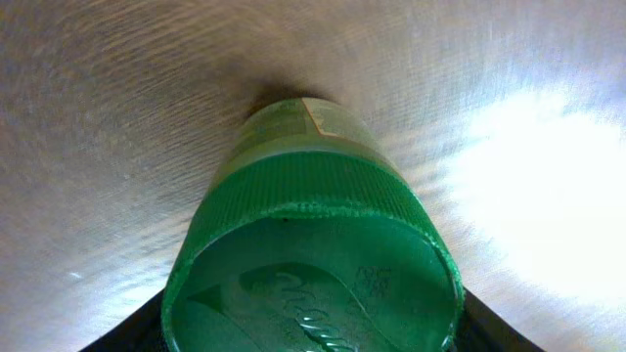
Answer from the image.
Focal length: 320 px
i need the depth for the spot at pixel (66,170)
about 5.4 in
More than 1 in between the camera and the spot at pixel (371,298)? Write 1 for yes and 0 for no.
1
I want to know how far the spot at pixel (343,291) is from the camera.
about 2.6 in
distance camera the spot at pixel (123,138)
about 5.2 in
In the actual world, the spot at pixel (49,278) is how far from the spot at pixel (123,138)?
about 3.5 in
For this image, is the camera closer to the spot at pixel (49,278) or not, when compared with the spot at pixel (187,154)? Write 1 for yes and 0 for no.
0
Depth estimate for the spot at pixel (169,64), please.
about 4.8 in
